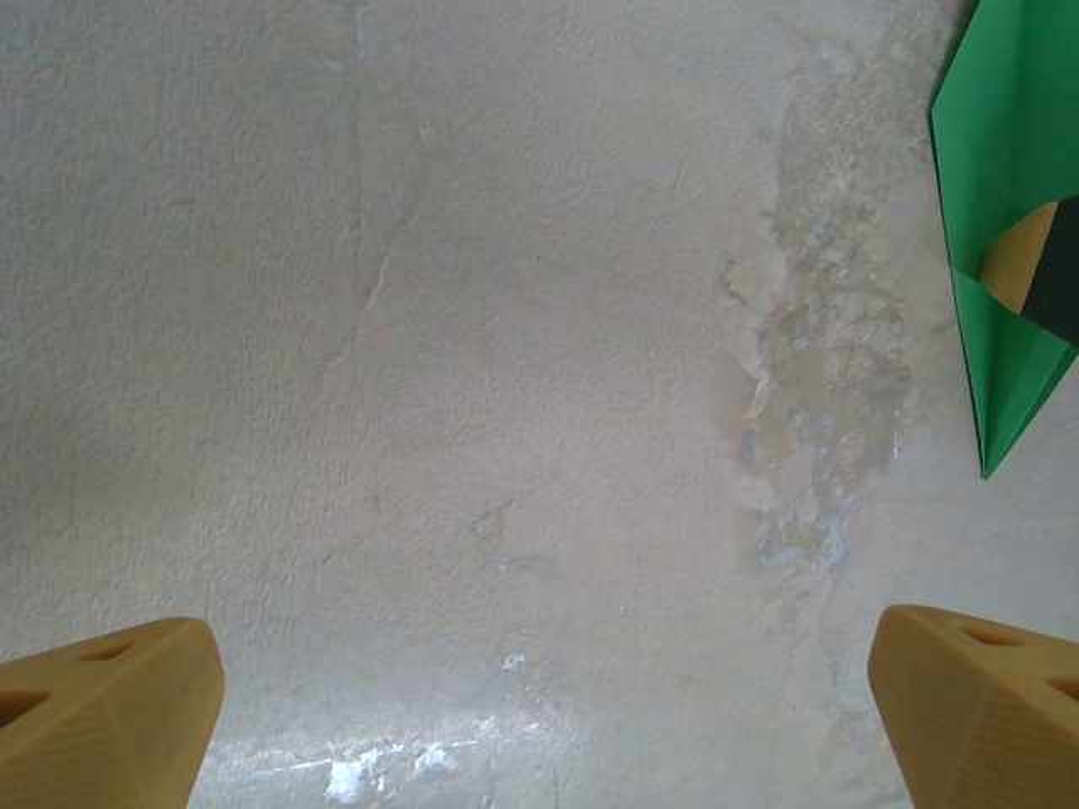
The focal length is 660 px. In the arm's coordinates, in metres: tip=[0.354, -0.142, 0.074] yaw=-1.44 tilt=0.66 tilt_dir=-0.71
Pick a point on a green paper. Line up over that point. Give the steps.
Green paper: pixel (1005, 108)
Going straight down, the gripper lands at: (406, 547)
Offset right in the picture ≈ 0.214 m
Offset up in the picture ≈ 0.133 m
Picture right, in the arm's axes = (cos(yaw), sin(yaw)) = (cos(-1.44), sin(-1.44)) = (0.130, -0.991)
Picture up, in the arm's axes = (-sin(yaw), cos(yaw)) = (0.991, 0.130)
Move = offset right × picture right + offset up × picture up = 0.214 × (0.130, -0.991) + 0.133 × (0.991, 0.130) = (0.160, -0.195) m
New position = tip + move = (0.354, -0.142) + (0.160, -0.195) = (0.514, -0.337) m
Distance to move = √(0.160² + (-0.195)²) = 0.252 m
Lined up to begin with (within 0.02 m)? 0.252 ≥ 0.02, so no
